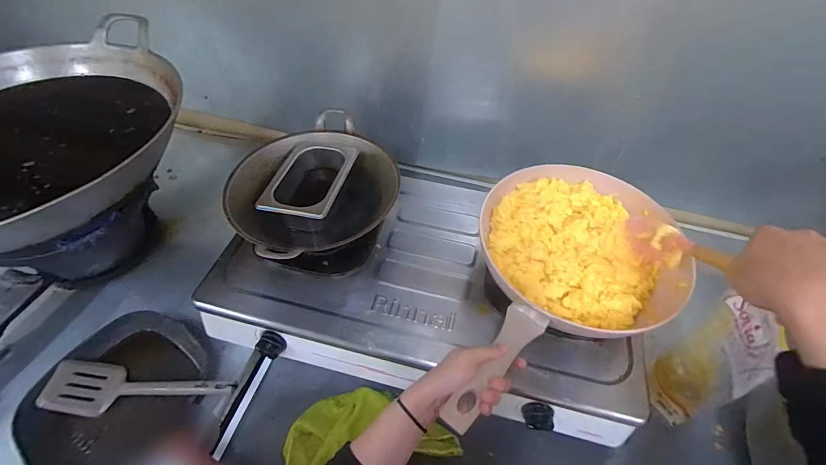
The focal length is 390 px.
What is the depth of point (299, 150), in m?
0.615
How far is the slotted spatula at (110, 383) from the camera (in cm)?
56.5
